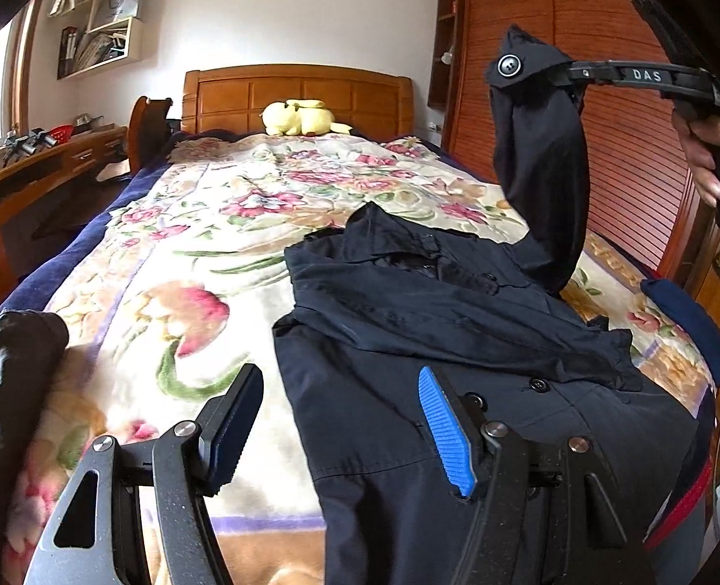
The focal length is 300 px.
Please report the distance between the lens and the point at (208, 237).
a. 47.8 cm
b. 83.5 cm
a.
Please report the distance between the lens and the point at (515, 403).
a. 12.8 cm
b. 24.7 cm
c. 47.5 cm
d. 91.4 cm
b.
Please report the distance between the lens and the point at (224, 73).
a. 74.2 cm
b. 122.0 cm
b.
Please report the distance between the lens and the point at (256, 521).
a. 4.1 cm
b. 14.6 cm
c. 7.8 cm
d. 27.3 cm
b.
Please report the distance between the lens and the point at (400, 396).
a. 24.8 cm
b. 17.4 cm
a.
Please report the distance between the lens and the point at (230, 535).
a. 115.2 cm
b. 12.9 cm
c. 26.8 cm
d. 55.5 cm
b.
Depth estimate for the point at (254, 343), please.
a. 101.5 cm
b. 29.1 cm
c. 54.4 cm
b.
